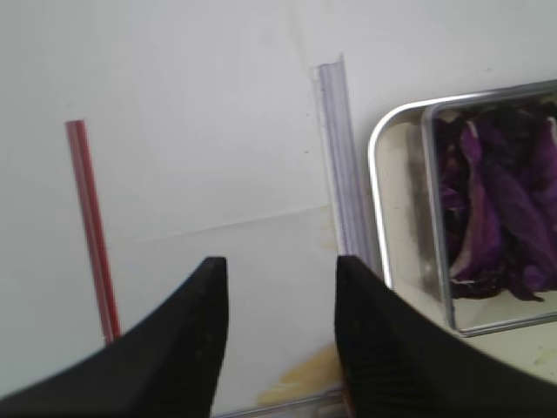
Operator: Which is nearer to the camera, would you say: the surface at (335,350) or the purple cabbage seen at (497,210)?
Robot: purple cabbage seen at (497,210)
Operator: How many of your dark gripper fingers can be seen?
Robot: Two
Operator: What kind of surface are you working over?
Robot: A plain white, flat surface
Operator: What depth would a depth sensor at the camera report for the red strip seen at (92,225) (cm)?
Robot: 28.2
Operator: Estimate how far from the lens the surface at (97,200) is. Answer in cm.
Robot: 28.1
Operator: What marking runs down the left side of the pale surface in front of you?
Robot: A straight red strip
